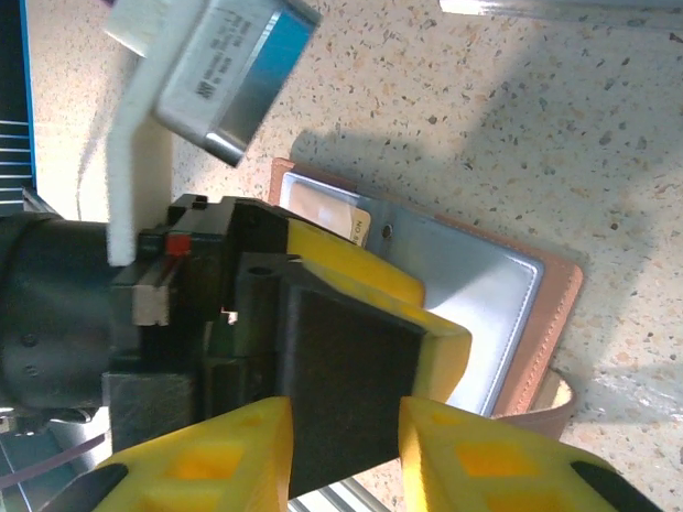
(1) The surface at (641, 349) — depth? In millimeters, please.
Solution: 136 millimeters
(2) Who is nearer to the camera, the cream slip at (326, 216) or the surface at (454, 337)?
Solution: The surface at (454, 337)
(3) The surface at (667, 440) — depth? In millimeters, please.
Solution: 135 millimeters
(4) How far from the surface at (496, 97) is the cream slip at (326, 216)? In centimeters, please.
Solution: 8.8 centimeters
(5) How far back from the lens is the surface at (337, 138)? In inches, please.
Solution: 8.2 inches
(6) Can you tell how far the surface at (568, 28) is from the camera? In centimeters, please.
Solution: 13.8 centimeters
